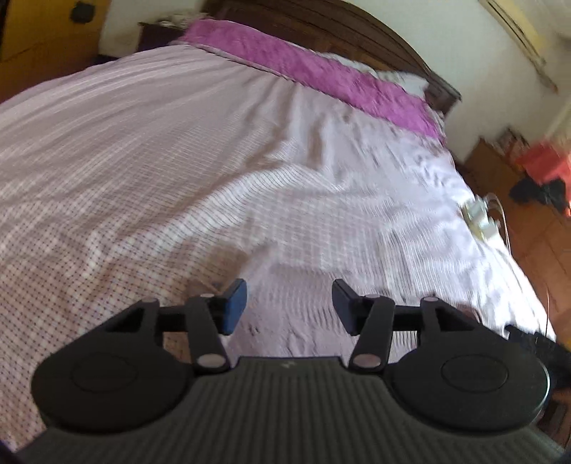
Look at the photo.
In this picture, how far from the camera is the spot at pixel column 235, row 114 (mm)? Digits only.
585
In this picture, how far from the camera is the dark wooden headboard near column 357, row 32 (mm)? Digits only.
1543
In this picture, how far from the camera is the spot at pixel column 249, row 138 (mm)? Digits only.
504
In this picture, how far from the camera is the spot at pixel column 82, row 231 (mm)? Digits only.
201
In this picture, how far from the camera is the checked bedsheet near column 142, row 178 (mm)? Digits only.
296
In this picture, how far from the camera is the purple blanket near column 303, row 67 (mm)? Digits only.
1205
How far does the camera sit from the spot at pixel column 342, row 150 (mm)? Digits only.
681
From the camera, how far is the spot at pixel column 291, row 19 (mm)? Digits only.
1477
